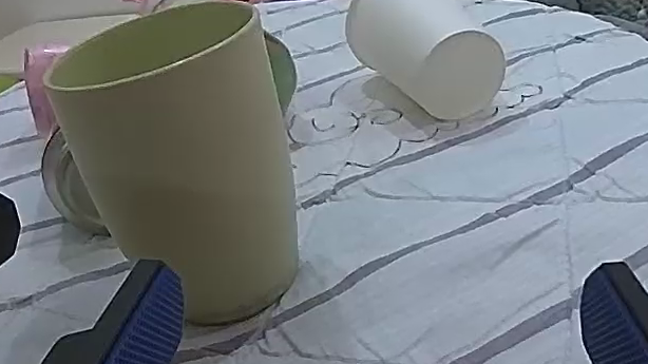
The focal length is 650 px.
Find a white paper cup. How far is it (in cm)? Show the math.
Location: (411, 31)
Endpoints: (387, 79), (466, 10)
Span in the image = √((466 − 387)² + (79 − 10)²) = 105 px
Real span ≈ 5.6 cm
Distance from the camera = focal length × real span / span in the image = 650 × 5.6 / 105 = 34.7 cm
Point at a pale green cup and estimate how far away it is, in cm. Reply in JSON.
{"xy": [170, 116], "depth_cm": 18.3}
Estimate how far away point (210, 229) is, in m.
0.20
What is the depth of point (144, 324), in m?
0.10
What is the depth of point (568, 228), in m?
0.24
